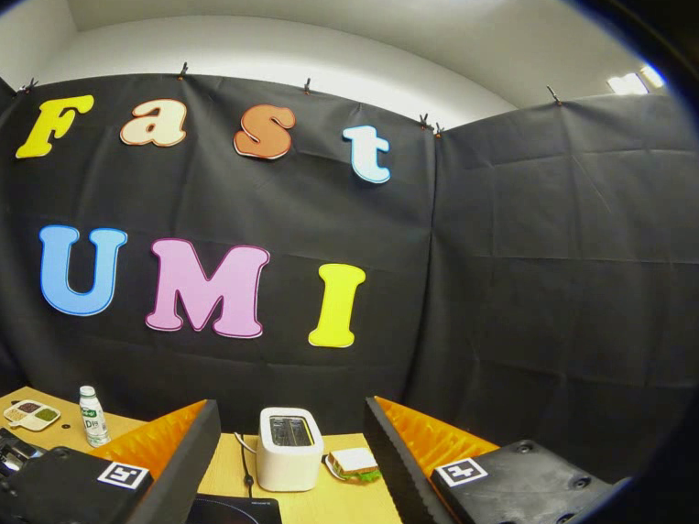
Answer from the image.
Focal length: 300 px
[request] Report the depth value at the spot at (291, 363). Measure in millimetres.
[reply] 929 millimetres
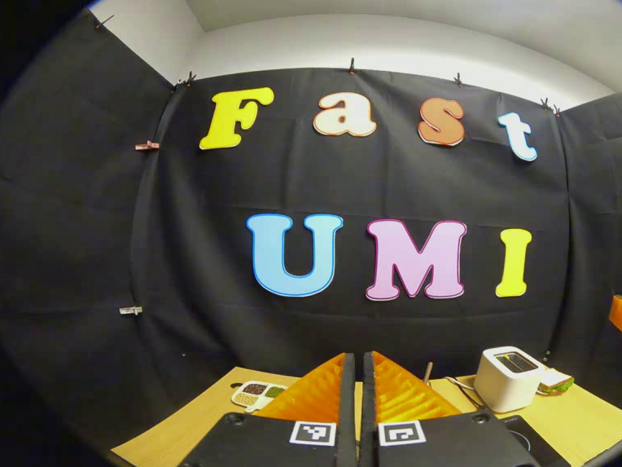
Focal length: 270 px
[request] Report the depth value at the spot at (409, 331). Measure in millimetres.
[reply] 817 millimetres
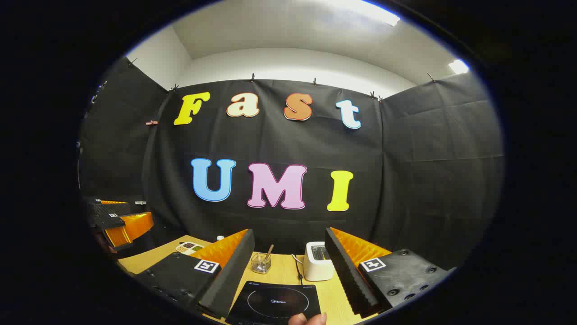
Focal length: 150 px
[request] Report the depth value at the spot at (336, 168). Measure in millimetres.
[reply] 1002 millimetres
